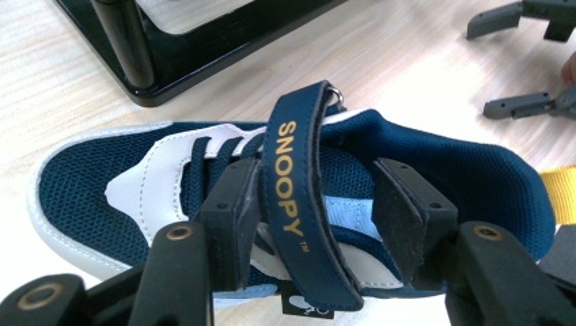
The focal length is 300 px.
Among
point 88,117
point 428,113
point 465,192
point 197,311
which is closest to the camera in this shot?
point 197,311

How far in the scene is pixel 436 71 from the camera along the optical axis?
0.827ft

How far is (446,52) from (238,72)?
18.9cm

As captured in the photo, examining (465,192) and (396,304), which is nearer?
(465,192)

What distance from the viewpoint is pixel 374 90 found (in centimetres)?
22.8

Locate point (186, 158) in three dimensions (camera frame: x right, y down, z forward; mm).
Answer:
(-48, -2, 140)

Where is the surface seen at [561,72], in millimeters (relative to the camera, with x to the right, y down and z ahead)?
(271, -90, 291)

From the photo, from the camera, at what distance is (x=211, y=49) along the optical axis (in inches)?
7.50

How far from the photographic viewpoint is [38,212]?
111 millimetres

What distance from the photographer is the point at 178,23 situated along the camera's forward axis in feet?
0.658

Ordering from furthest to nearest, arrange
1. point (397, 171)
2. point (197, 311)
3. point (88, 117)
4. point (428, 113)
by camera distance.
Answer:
point (428, 113), point (88, 117), point (397, 171), point (197, 311)

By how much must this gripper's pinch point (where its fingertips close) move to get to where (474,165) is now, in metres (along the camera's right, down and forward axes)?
(0.068, -0.007, 0.009)

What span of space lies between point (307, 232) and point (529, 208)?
0.282 ft

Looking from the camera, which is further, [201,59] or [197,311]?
[201,59]

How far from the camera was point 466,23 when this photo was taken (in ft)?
0.919

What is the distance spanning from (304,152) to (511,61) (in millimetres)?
287

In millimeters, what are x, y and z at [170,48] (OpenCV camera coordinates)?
(-73, -72, 183)

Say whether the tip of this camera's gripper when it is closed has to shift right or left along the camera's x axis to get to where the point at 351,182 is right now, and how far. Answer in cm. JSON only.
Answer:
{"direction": "right", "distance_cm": 2.0}

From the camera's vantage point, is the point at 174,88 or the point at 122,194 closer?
the point at 122,194

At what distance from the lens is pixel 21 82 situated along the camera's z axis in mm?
167

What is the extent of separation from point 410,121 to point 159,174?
18.4 centimetres

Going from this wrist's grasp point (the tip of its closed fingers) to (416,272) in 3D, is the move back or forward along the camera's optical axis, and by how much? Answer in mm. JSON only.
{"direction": "back", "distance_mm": 38}

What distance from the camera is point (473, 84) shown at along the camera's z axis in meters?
0.259

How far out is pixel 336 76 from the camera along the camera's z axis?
0.223 metres

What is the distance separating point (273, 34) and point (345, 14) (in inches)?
2.86

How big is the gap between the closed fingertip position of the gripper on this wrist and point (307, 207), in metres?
0.014

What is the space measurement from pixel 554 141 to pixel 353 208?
250 millimetres
